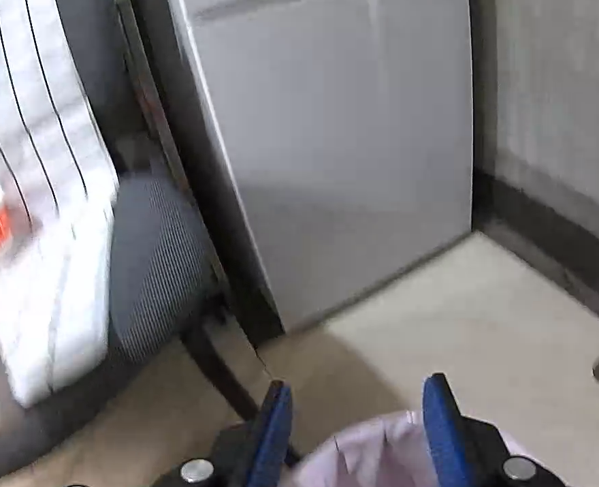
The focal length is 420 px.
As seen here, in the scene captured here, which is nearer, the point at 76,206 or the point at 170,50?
the point at 76,206

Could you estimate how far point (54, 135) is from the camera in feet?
1.530

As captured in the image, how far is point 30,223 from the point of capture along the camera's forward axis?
48.4 centimetres

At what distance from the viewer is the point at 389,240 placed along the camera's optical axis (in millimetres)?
819

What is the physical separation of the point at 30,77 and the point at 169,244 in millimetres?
351

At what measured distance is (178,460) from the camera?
0.659 metres

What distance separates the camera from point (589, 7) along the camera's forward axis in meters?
0.490

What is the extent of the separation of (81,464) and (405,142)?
887 mm

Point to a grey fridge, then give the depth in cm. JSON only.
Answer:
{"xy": [329, 104], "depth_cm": 61.3}

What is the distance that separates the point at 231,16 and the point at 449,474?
54.8 centimetres

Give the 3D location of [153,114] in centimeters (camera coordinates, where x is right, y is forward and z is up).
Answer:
(-24.3, 64.2, 21.5)

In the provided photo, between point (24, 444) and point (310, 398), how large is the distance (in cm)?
55.4

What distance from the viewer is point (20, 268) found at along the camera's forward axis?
381mm

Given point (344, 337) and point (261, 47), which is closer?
point (261, 47)

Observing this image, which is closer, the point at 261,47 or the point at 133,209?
the point at 133,209

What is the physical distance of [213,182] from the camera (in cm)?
69.8

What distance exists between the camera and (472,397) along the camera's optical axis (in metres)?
0.627

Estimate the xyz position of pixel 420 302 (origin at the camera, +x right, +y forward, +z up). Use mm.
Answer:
(245, 823, -117)
